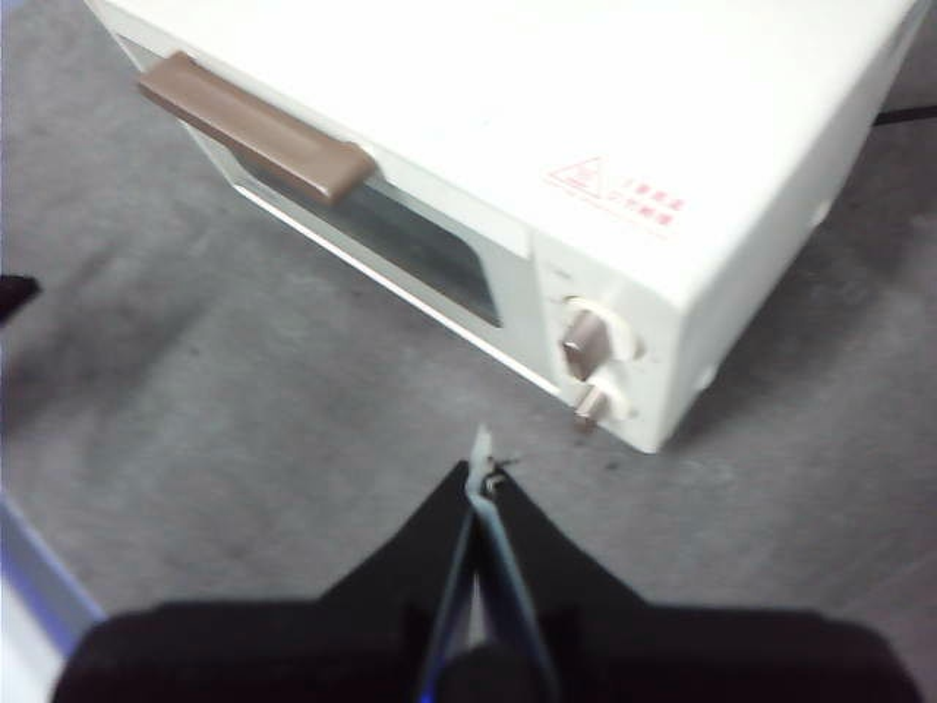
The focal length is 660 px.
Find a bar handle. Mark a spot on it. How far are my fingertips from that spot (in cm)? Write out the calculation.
Where the fingertips would meet: at (479, 476), depth ≈ 13.4 cm
Bar handle: at (324, 167), depth ≈ 26.8 cm
Ahead = object depth − fingertip depth = 26.8 − 13.4 = 13.4 cm
Right of the fingertips ≈ -6.3 cm
Down from the fingertips ≈ -10.0 cm
Distance = √(ahead² + right² + down²) = √(13.4² + (-6.3)² + (-10.0)²) = 17.9 cm
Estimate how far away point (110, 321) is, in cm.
49.9
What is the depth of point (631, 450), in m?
0.394
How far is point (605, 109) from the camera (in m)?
0.248
